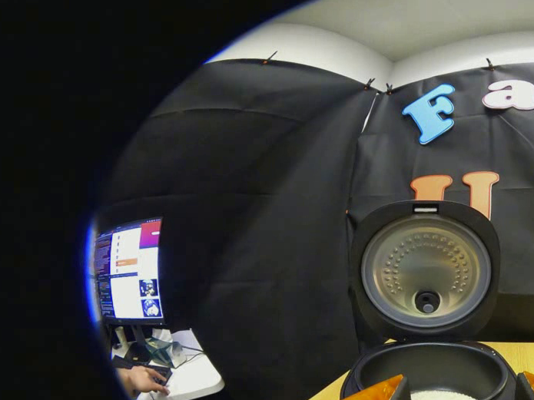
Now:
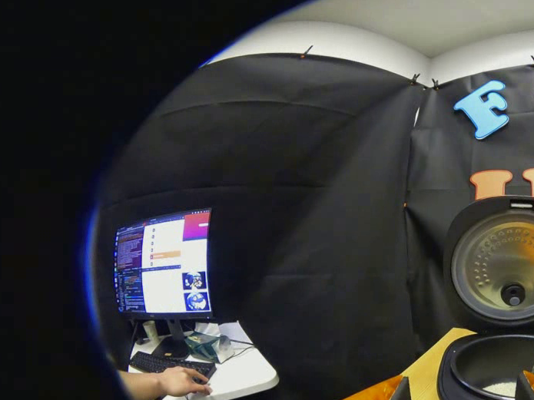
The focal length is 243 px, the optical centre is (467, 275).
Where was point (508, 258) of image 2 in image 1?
[418, 264]
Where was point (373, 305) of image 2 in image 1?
[316, 313]
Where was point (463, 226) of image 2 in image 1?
[369, 233]
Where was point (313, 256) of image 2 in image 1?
[258, 264]
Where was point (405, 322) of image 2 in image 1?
[348, 328]
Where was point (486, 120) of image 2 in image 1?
[432, 125]
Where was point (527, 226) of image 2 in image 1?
[435, 231]
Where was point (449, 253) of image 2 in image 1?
[360, 260]
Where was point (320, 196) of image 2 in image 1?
[265, 203]
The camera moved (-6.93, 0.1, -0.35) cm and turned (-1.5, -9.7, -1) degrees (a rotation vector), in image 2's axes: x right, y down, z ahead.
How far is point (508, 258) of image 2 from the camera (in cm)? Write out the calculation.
Same point in image 1: (418, 264)
Lens distortion: small
Without the rotation = (418, 264) rotated by (1.5, 9.7, 1) degrees = (460, 257)
Disparity in x = 460 - 508 = -48 px
Pixels from centre = 460 - 467 = -7 px
Depth = (focal length * move right - pixels from centre * move ahead) / disparity = (243 * (-6.93) - (-7) * (-0.35)) / (-48) = (-1683.99 - 2.45) / (-48) = -1686.44 / (-48) = 35.1 cm
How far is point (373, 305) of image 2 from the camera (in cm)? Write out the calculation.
Same point in image 1: (316, 313)
Lens distortion: too large to triangulate
Estimated depth ~ 83.3 cm
